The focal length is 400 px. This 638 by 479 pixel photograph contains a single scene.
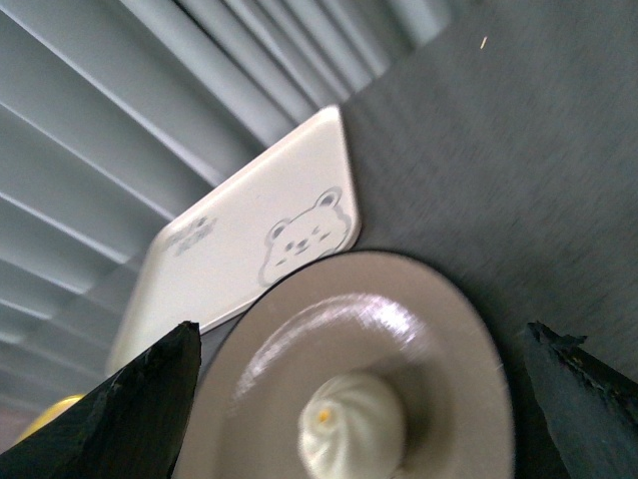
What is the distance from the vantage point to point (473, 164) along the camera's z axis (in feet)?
1.029

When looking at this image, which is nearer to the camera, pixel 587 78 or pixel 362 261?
pixel 362 261

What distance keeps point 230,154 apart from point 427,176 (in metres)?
0.345

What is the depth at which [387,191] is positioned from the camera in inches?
14.19

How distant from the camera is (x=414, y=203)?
32.9 centimetres

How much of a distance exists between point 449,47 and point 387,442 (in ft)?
1.375

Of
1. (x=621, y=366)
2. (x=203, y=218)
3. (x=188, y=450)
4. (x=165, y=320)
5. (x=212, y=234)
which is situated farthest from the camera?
(x=203, y=218)

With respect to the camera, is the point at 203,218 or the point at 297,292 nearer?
the point at 297,292

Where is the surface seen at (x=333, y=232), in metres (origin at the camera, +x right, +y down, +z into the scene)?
(0.013, -0.006, 0.372)

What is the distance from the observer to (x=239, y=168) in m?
0.604

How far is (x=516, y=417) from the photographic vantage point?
0.152 meters

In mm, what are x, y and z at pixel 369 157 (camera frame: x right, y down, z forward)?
(52, -84, 413)

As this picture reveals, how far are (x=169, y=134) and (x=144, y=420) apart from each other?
53.1cm

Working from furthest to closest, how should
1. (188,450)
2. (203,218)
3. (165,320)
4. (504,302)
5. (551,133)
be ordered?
(203,218)
(165,320)
(551,133)
(188,450)
(504,302)

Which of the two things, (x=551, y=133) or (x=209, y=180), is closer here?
(x=551, y=133)

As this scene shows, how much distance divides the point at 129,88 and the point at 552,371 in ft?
1.799

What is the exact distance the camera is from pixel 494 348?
6.77 inches

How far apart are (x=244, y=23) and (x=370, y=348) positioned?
1.297ft

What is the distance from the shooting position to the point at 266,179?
1.757ft

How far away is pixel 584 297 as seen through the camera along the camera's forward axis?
0.677 feet

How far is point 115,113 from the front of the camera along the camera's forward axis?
1.854ft

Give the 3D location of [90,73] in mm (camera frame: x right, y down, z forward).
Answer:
(-271, -197, 472)

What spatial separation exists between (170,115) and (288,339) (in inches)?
15.37
